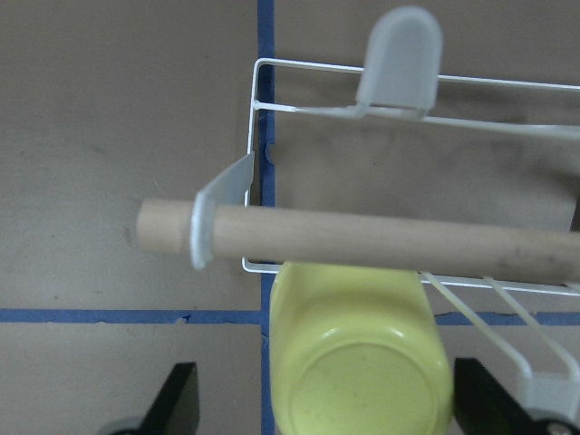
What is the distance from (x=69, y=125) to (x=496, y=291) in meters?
0.303

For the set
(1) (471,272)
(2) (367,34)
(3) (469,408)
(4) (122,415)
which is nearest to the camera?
(1) (471,272)

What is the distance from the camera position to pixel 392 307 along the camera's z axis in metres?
0.131

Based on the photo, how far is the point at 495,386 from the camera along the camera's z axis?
4.85 inches

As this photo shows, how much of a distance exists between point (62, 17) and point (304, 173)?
0.576ft

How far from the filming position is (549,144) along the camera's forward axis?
268mm

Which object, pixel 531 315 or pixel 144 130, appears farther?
pixel 531 315

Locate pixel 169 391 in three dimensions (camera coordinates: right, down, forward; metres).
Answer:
(-0.038, 0.052, 0.124)

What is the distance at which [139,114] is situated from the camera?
0.265 m

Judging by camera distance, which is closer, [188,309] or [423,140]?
[423,140]

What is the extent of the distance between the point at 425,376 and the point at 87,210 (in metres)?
0.238

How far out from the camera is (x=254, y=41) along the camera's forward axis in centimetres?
25.6

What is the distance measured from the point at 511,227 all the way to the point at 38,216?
0.315 meters

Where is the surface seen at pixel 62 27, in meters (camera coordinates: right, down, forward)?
(-0.142, -0.115, 0.255)

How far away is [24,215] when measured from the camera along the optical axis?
0.277 meters

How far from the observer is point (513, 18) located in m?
0.252

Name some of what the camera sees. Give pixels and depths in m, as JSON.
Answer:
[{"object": "cup", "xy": [362, 362], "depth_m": 0.125}]

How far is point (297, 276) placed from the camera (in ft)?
0.525
